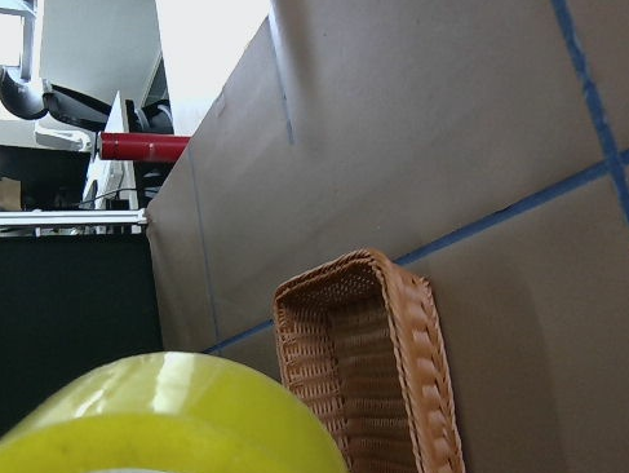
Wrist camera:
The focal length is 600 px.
sensor-to-pixel (x=585, y=207) distance - 410 mm
pixel (x=212, y=428) depth estimate - 109 mm
closer to viewer pixel (x=165, y=216) vs pixel (x=430, y=433) - Pixel (x=430, y=433)
viewer distance to pixel (x=324, y=261) - 720 mm
front-most of pixel (x=348, y=113), pixel (x=237, y=381) - Pixel (x=237, y=381)
est. distance pixel (x=165, y=216) to pixel (x=348, y=113) - 788 mm
